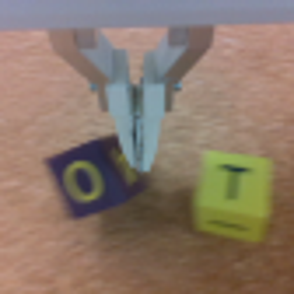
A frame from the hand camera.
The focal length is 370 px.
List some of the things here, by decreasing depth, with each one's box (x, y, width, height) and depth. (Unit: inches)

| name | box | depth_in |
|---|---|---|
| yellow letter block | [192, 150, 81, 92] | 7.1 |
| purple letter block | [49, 136, 98, 81] | 7.1 |

